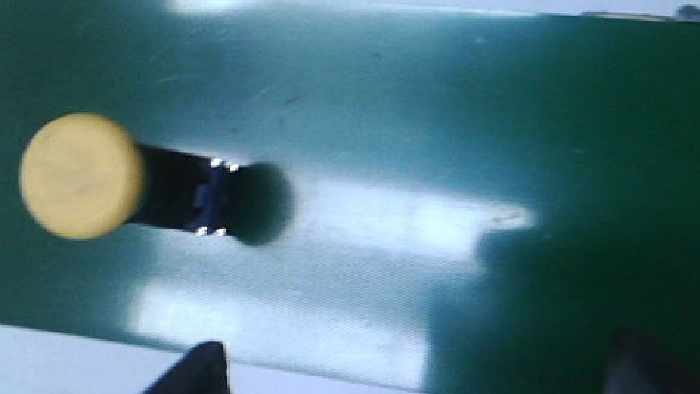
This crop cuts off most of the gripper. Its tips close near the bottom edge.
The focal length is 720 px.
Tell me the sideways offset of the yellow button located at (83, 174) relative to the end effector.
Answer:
7.8 centimeters to the left
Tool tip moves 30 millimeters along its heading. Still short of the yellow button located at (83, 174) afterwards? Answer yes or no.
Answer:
Yes
